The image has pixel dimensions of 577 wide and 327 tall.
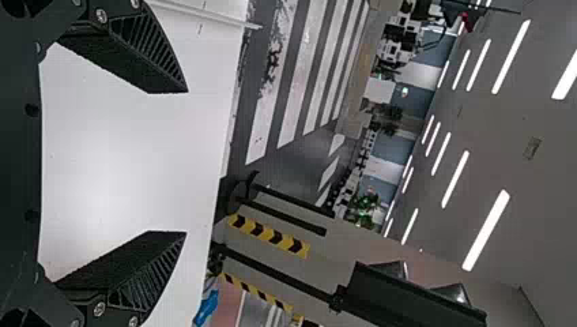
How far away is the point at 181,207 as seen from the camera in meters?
0.609

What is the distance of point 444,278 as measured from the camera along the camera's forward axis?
261.3 centimetres

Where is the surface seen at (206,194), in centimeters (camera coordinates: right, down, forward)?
(-19.1, 7.4, 68.3)

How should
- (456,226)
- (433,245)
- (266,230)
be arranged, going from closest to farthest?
(266,230) → (456,226) → (433,245)

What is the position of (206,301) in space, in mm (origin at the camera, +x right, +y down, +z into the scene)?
(-776, 1314, 2762)

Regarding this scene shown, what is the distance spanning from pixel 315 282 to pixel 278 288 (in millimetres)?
368

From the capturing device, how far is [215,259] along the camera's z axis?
2.669 m

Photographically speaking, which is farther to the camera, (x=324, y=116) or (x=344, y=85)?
(x=344, y=85)

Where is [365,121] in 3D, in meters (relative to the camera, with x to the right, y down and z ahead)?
(2.075, -1.088, 7.990)

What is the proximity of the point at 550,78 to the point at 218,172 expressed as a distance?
14.896 ft

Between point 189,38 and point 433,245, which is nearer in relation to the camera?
point 189,38

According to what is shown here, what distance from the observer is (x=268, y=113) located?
2833mm

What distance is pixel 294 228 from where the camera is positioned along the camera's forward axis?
110.40 inches

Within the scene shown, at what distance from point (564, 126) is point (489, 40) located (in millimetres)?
5366

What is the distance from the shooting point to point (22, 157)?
0.401ft

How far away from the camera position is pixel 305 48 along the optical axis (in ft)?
10.406

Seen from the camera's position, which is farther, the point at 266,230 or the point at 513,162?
the point at 513,162

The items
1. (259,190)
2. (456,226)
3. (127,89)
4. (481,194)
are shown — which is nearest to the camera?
(127,89)

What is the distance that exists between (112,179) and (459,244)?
519.7 centimetres

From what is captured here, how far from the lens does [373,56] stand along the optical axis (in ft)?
24.075

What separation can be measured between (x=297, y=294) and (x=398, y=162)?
13376 mm

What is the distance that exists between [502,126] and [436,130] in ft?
19.927

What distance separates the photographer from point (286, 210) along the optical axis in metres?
3.253
